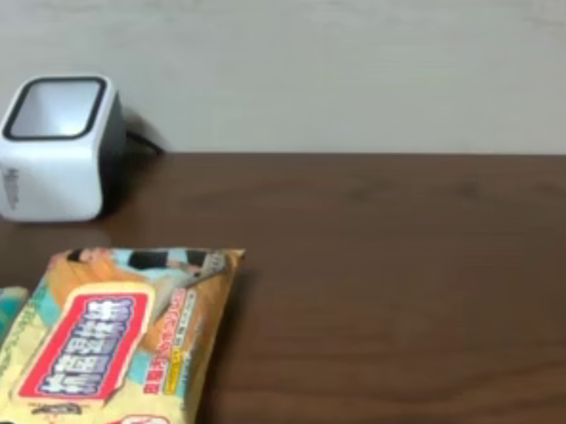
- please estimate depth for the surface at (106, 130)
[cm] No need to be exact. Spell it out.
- Fifty-two centimetres
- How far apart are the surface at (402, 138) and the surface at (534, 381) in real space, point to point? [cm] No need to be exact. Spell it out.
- Thirty-two centimetres
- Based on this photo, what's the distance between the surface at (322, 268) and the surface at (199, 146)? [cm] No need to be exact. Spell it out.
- Twenty-five centimetres
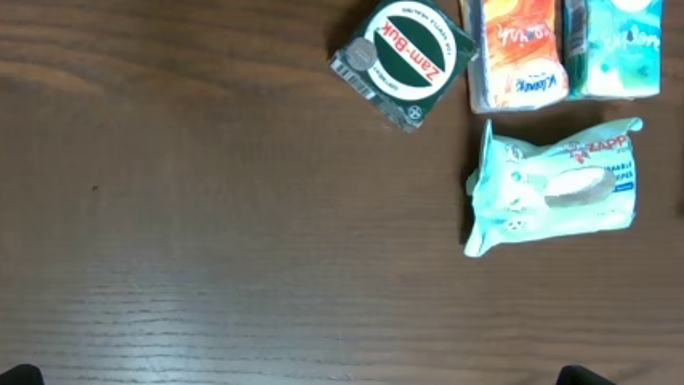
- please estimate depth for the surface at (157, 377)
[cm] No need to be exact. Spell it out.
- Thirty centimetres
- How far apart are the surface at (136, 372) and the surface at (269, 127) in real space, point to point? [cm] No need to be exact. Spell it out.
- Seventeen centimetres
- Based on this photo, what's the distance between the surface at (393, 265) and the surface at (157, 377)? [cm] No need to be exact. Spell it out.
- Sixteen centimetres
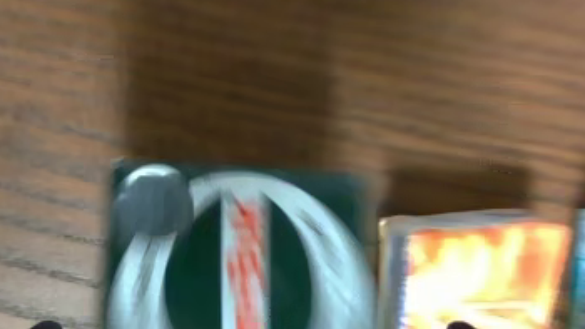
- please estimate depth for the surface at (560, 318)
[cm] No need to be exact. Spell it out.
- Twenty centimetres
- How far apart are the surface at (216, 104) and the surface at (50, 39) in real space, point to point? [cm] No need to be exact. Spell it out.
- Five centimetres
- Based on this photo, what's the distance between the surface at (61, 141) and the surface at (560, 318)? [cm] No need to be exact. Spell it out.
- Eighteen centimetres
